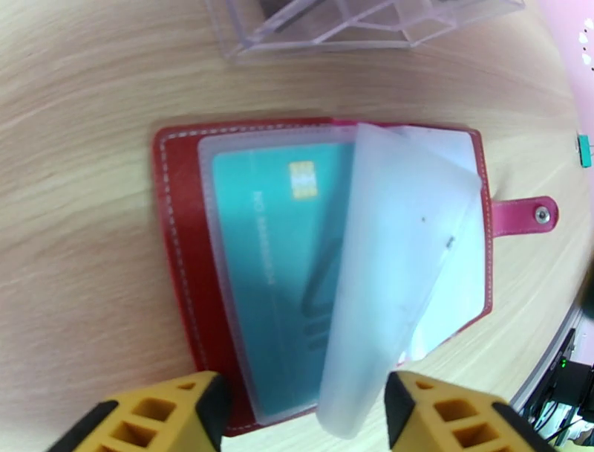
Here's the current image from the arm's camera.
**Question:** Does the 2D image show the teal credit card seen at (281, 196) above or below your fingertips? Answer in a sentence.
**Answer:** The teal credit card seen at (281, 196) appears above the fingertips in the 2D image.

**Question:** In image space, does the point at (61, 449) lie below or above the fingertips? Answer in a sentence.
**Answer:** In the shot, the point at (61, 449) is below the fingertips.

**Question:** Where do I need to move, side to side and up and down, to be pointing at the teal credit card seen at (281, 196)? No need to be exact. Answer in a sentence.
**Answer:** Jog 0.01m to the left and 0.05m up.

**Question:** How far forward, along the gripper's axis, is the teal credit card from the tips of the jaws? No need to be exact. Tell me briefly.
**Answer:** Still 0.03m.

